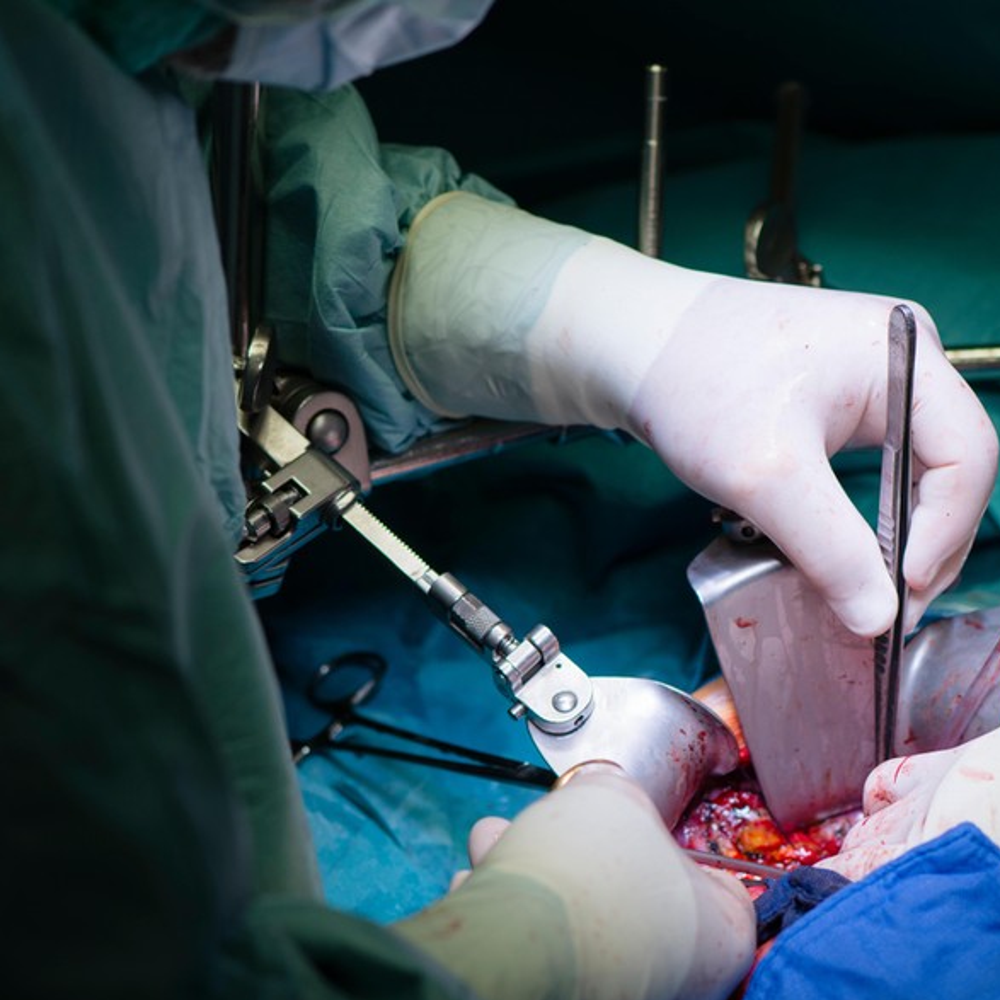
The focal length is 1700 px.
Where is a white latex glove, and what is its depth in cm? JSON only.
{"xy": [695, 385], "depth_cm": 61.8}
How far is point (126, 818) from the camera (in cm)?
35.6
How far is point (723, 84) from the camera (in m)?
0.872
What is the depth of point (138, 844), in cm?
35.7
